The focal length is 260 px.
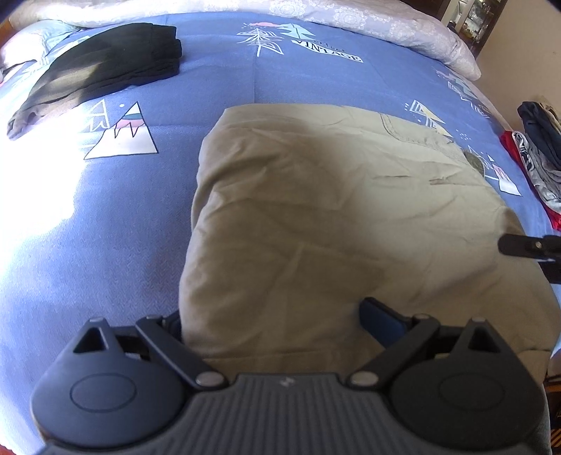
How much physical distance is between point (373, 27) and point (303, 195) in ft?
2.80

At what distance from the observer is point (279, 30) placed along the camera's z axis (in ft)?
1.62

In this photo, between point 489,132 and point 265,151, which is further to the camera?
point 489,132

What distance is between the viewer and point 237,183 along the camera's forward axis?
129 mm

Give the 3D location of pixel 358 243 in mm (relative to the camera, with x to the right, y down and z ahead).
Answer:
(40, 1, 144)

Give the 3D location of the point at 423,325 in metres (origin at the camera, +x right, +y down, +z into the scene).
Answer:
(0.052, 0.032, 0.085)

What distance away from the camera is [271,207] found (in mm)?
130

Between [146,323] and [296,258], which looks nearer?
[146,323]

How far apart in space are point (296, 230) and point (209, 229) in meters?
0.04

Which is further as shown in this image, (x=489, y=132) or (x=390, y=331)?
(x=489, y=132)

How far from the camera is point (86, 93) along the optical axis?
0.805 feet

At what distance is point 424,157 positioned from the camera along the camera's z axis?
7.17 inches

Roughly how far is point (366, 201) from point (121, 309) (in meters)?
0.18

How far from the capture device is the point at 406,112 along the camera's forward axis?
383 mm

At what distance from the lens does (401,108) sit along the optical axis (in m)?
0.39

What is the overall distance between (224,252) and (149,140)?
20.2cm

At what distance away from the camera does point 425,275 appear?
5.75 inches

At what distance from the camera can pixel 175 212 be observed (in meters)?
0.20

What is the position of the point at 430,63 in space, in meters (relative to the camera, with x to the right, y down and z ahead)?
(0.506, -0.625, 0.659)

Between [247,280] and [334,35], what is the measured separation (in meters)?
0.76

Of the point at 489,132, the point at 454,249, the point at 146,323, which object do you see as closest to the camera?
the point at 146,323

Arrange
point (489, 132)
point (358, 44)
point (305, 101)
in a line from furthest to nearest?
point (358, 44), point (489, 132), point (305, 101)

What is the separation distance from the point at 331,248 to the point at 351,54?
22.90 inches
